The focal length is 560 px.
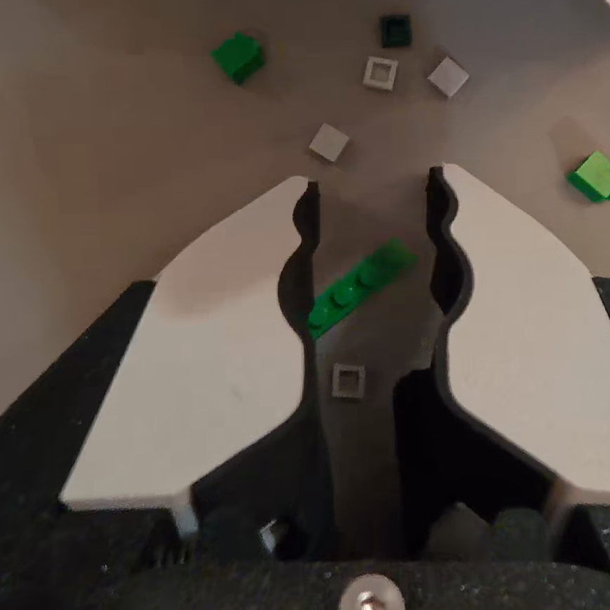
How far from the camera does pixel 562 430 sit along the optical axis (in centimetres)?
6.9

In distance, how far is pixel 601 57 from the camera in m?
0.130

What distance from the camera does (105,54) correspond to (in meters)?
0.152

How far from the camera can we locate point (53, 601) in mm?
63

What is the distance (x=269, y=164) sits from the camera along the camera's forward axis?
146mm
